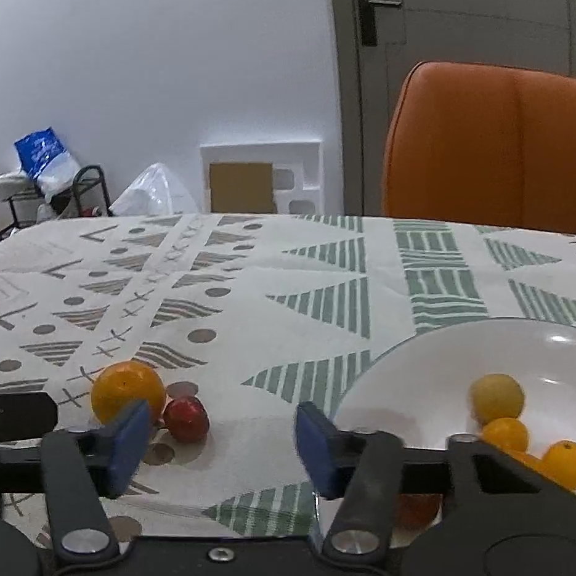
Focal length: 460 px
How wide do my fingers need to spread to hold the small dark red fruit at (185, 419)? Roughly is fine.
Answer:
roughly 2 cm
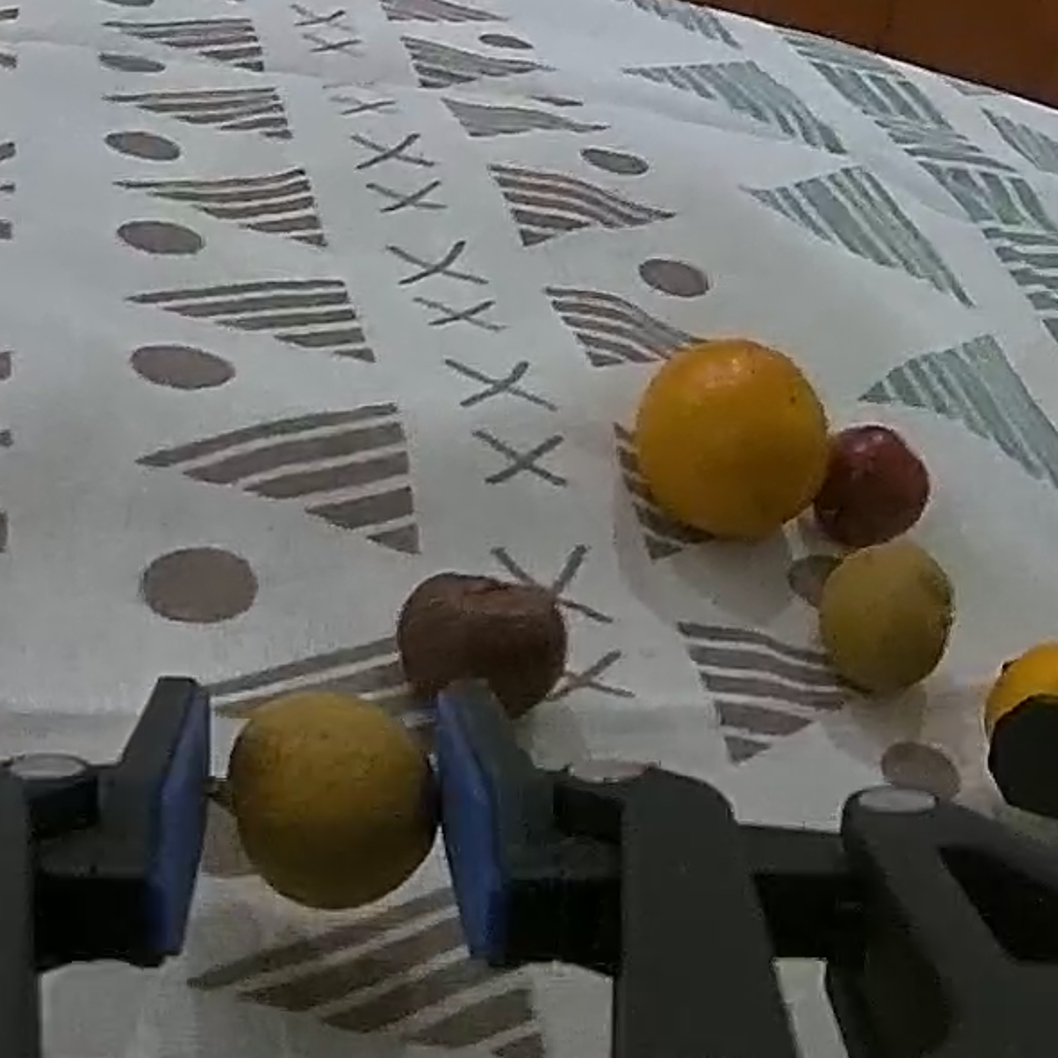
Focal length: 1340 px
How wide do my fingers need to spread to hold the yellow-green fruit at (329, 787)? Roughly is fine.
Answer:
roughly 2 cm
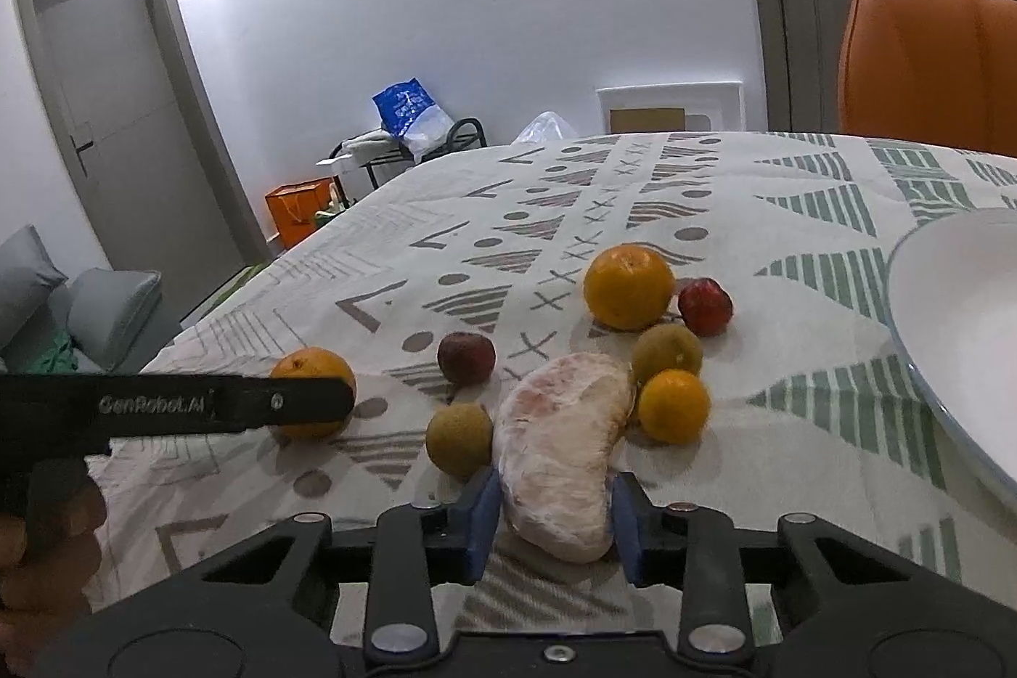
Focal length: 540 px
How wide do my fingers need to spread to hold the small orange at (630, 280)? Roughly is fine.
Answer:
roughly 4 cm
